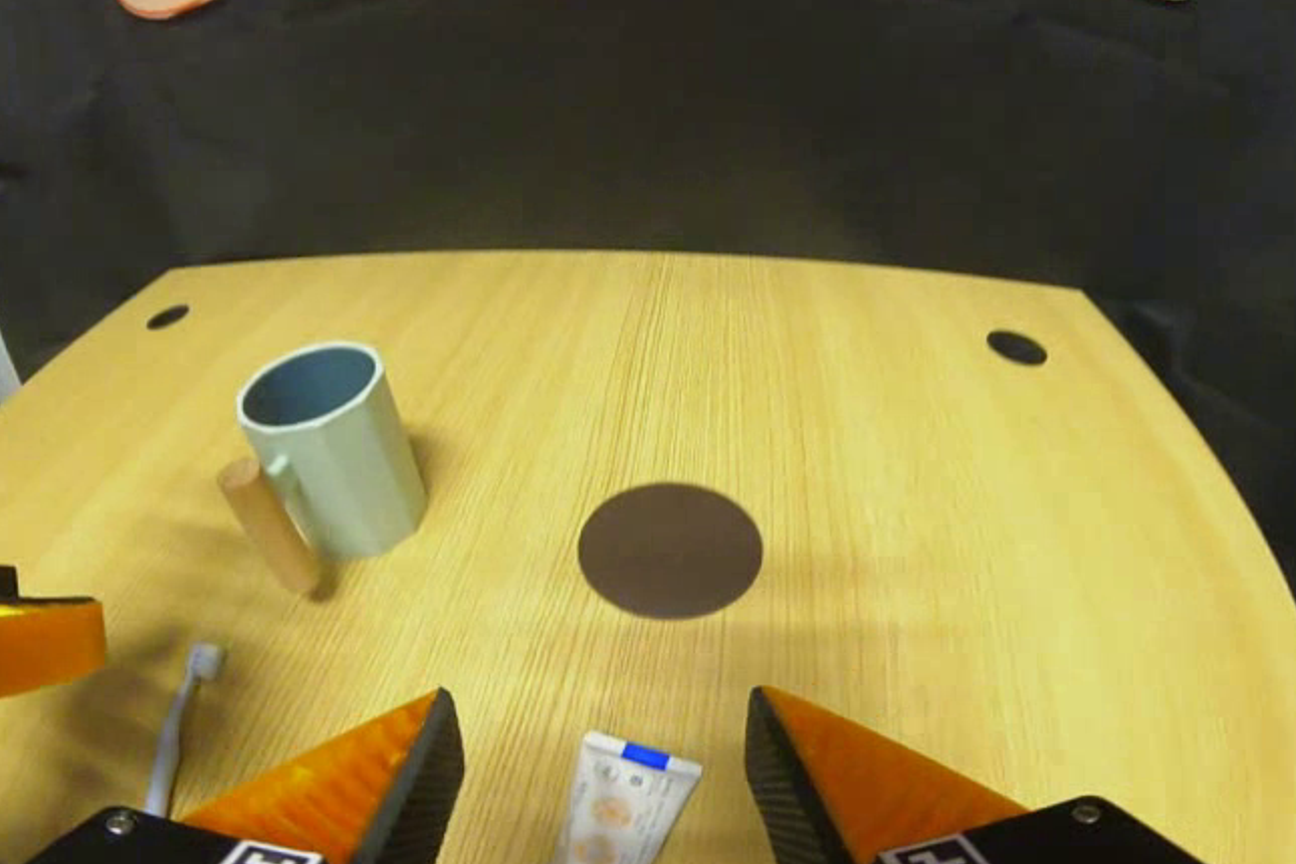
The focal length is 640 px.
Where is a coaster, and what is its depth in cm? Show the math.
Pixel: (670, 549)
Edges: (577, 551), (762, 551)
Apparent span = 762 - 577 = 185 px
Physical span ≈ 9.3 cm
Distance from the camera = focal length × physical span / apparent span = 640 × 9.3 / 185 = 32.2 cm
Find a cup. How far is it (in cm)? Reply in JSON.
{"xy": [332, 449], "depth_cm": 26.6}
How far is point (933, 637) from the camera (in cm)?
25.5
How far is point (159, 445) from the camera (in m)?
0.42
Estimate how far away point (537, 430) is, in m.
0.40
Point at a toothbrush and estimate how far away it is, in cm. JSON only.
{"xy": [181, 724], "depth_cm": 23.4}
